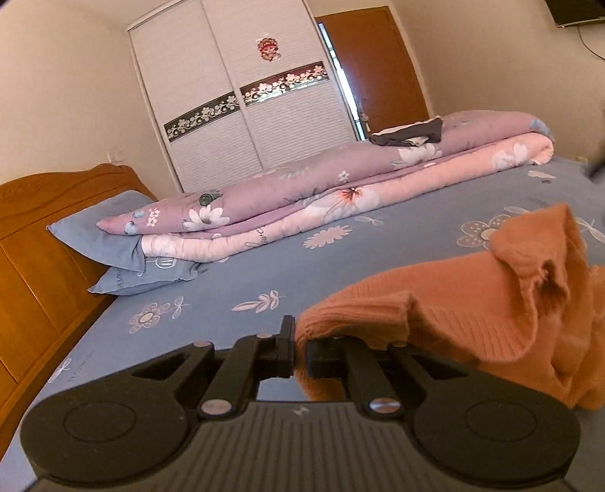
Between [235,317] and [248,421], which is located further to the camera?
[235,317]

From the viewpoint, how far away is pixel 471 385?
6.0cm

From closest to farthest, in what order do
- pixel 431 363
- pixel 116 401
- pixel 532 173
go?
pixel 116 401, pixel 431 363, pixel 532 173

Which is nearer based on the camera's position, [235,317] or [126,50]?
[235,317]

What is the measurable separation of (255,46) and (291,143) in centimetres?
89.9

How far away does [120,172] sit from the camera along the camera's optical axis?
135.8 centimetres

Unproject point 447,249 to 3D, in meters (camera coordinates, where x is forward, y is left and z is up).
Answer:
(0.528, -0.291, -0.006)

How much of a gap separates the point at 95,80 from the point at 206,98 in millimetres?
955

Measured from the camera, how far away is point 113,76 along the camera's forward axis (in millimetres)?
1525

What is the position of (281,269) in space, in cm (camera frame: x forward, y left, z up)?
(71.6, 5.1, -5.8)

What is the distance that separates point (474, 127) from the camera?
0.811m

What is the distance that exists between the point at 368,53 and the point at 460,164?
1991 millimetres

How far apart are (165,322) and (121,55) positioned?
7.685 ft

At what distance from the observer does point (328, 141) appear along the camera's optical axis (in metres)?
2.220

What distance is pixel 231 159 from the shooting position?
7.335 feet

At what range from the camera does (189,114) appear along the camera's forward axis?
6.859 feet

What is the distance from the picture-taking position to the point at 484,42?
130.1cm

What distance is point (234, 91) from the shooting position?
2.056 meters

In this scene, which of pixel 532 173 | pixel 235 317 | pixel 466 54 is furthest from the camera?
pixel 466 54

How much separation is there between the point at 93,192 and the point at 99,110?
0.739 m

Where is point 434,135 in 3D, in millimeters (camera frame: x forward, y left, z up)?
(815, -425, 358)

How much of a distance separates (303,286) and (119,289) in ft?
2.386
